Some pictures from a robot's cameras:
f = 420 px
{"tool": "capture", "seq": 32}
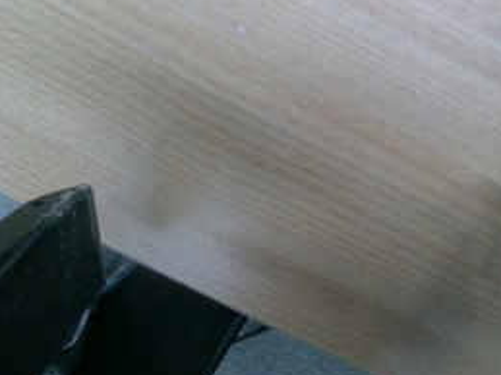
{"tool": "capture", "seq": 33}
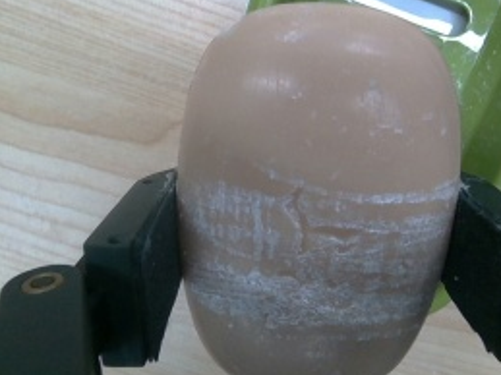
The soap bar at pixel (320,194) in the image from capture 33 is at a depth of 7.0cm.
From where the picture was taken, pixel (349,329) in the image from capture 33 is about 7.6cm away.
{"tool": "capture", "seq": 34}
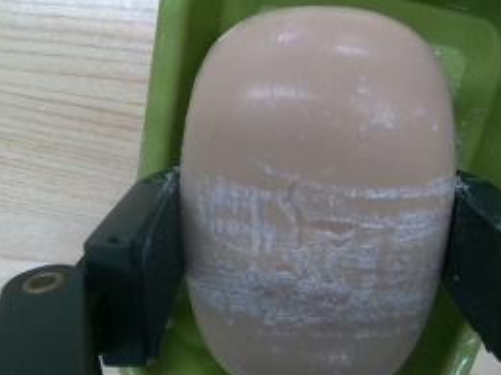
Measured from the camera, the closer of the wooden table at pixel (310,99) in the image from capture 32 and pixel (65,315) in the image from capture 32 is pixel (65,315) in the image from capture 32.
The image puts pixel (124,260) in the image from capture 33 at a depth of 6.7cm.
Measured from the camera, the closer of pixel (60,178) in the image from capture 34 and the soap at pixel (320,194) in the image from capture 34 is the soap at pixel (320,194) in the image from capture 34.
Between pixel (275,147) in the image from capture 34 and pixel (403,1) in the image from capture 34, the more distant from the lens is pixel (403,1) in the image from capture 34.
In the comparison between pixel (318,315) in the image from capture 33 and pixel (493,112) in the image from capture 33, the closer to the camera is pixel (318,315) in the image from capture 33.
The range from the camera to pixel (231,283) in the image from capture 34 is 8.1cm.
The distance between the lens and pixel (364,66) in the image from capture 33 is 6.5cm.
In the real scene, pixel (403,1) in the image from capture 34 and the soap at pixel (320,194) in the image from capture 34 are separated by 6.4cm, point to point.
